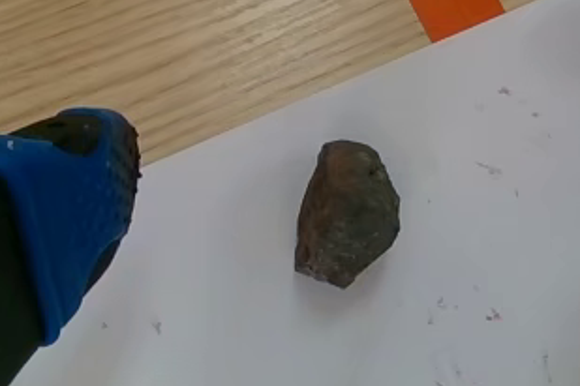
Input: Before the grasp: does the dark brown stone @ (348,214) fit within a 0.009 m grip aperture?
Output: No.
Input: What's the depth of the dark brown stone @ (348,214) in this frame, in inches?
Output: 5.3 in.
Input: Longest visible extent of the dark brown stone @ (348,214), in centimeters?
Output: 2.7 cm.
